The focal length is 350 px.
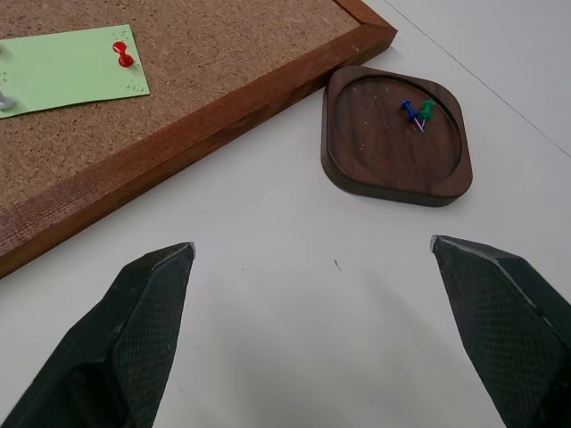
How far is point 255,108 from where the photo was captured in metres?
0.193

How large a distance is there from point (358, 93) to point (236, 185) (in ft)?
0.326

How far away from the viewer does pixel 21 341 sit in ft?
0.452

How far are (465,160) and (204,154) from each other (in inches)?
6.05

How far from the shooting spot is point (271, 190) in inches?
7.47

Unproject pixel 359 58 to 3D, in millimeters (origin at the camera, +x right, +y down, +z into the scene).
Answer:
(53, -105, 234)

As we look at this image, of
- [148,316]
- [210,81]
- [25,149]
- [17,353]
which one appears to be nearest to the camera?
[148,316]

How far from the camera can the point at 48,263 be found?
15.1 cm

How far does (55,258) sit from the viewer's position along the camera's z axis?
15.2 cm

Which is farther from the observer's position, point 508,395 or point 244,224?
point 244,224

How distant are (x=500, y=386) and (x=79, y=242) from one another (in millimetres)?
162

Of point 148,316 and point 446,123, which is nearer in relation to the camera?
point 148,316

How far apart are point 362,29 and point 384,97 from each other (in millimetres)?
56

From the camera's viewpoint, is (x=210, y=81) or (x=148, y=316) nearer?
(x=148, y=316)

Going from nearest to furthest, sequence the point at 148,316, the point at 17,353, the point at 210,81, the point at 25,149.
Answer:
the point at 148,316 < the point at 17,353 < the point at 25,149 < the point at 210,81

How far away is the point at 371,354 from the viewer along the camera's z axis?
164 mm

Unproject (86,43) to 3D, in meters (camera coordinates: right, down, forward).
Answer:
(-0.108, -0.096, 0.193)

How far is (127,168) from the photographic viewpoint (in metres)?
0.166

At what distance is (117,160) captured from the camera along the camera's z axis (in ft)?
0.546

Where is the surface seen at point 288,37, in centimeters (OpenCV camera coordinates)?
(0.5, -11.5, 22.8)

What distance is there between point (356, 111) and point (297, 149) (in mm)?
45

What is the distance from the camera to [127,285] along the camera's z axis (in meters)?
0.070

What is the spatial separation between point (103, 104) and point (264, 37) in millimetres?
107
